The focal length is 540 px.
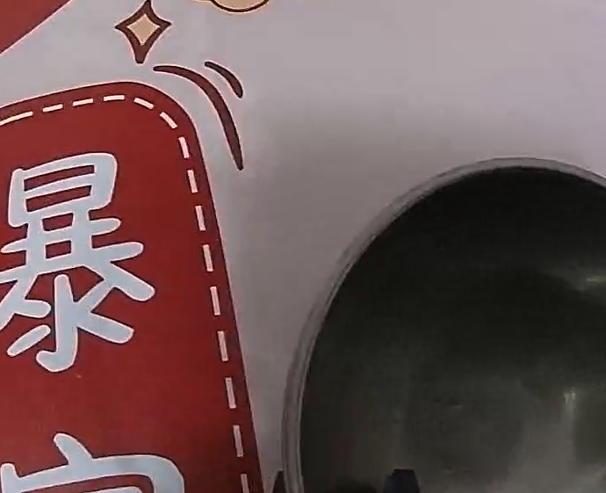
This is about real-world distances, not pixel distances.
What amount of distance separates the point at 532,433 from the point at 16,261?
0.519 ft

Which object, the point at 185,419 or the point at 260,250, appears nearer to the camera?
the point at 185,419

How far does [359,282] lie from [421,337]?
0.023m

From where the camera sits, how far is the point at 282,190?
17.1 centimetres

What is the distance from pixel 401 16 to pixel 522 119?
2.58 inches

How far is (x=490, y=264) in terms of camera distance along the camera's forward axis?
0.125m

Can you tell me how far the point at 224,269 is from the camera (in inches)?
6.23

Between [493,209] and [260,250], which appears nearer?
[493,209]

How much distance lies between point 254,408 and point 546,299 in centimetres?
8.4

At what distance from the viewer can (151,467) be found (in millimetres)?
133

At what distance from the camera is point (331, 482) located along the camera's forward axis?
107 millimetres

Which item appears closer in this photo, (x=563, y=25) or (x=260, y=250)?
(x=260, y=250)

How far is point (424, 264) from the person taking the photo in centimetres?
12.2

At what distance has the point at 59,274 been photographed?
152 mm

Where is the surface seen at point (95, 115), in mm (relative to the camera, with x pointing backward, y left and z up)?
(-175, 71, 48)

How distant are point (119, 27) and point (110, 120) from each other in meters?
0.047

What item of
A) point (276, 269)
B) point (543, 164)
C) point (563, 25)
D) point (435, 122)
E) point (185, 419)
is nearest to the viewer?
point (543, 164)

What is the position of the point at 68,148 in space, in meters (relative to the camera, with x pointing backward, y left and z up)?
(-0.169, 0.078, 0.035)

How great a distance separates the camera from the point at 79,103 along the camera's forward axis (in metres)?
0.176

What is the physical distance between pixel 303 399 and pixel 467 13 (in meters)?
0.193

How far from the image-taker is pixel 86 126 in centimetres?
17.3

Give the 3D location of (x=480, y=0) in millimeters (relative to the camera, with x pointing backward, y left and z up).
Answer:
(-225, -79, 118)

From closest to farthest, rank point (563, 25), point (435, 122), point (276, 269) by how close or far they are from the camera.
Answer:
point (276, 269)
point (435, 122)
point (563, 25)
